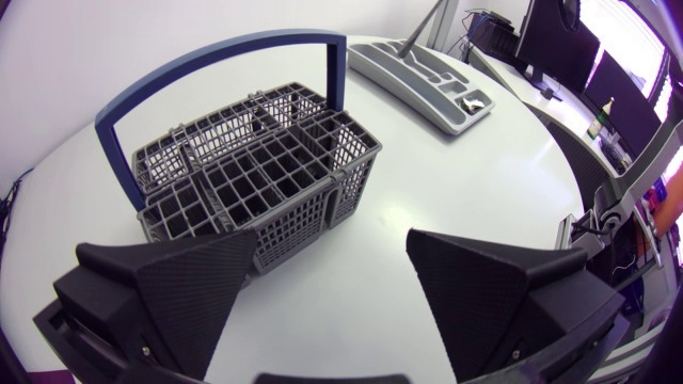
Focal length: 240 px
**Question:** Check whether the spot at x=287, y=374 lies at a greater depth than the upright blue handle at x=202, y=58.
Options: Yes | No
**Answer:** Yes

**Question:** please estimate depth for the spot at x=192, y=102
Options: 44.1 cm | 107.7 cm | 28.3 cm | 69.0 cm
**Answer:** 44.1 cm

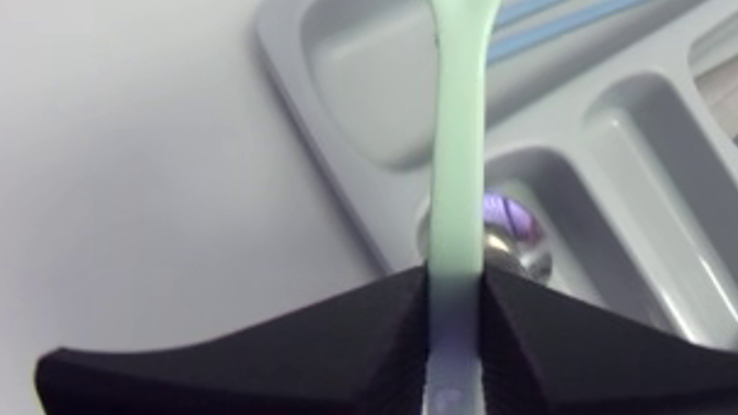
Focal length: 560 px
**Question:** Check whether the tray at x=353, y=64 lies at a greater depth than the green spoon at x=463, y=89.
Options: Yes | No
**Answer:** Yes

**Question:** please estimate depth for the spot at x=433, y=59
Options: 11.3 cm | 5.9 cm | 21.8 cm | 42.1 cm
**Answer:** 21.8 cm

